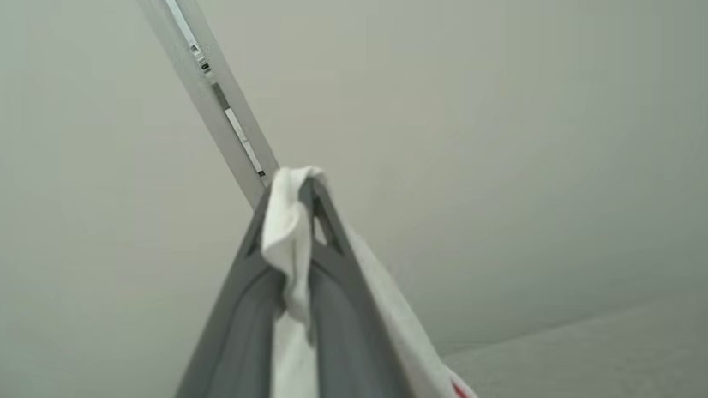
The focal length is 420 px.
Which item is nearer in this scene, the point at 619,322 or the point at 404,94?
the point at 619,322

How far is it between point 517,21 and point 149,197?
66.0 cm

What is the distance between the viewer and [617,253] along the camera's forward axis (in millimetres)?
747

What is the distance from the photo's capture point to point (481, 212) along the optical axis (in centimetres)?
72.6

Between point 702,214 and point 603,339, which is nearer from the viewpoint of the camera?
point 603,339

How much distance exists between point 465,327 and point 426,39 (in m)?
0.50

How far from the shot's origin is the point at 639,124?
0.67 meters

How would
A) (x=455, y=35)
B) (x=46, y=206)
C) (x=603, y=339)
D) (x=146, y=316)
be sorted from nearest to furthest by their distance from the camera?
1. (x=603, y=339)
2. (x=455, y=35)
3. (x=46, y=206)
4. (x=146, y=316)

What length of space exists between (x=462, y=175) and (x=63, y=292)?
823 millimetres

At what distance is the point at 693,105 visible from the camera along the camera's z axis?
65.7 cm

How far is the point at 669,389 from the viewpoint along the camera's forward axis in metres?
0.40

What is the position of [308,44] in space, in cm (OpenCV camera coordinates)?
(-6.8, -23.6, 62.9)

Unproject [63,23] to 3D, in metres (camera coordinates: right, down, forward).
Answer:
(-0.479, -0.289, 0.609)

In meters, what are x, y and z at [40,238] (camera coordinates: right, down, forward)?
(-0.630, 0.085, 0.773)

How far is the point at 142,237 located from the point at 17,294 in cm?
36.4

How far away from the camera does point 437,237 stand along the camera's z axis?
74.6cm

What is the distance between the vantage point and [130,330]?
85.4cm

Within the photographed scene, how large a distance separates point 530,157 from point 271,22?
443 millimetres

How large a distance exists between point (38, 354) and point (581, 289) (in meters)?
1.12

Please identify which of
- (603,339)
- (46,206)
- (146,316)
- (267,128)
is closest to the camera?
(603,339)

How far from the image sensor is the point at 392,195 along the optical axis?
2.362ft

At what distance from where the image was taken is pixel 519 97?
2.151ft
